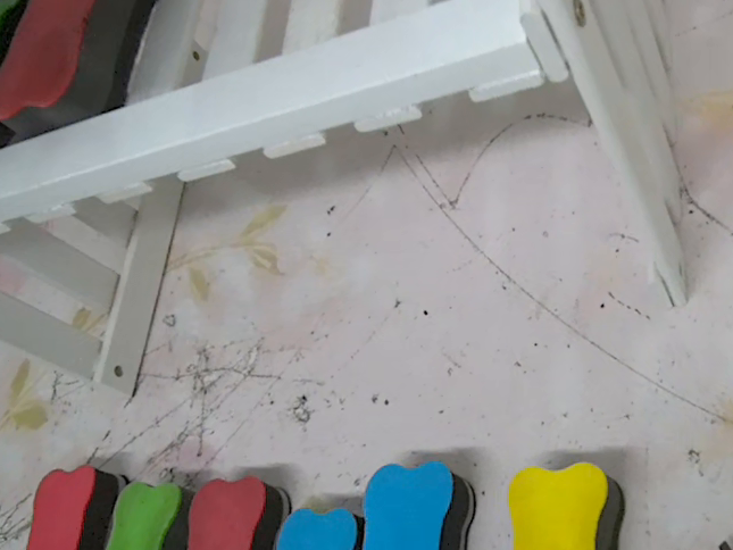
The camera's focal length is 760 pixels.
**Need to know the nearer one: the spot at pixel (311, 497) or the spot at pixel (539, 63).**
The spot at pixel (539, 63).

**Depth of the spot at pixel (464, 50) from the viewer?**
~188 millimeters.

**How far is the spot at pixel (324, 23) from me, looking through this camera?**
~240 millimeters.

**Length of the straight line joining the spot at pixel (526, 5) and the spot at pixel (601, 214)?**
~158 millimeters.

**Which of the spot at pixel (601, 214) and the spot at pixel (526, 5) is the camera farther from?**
The spot at pixel (601, 214).

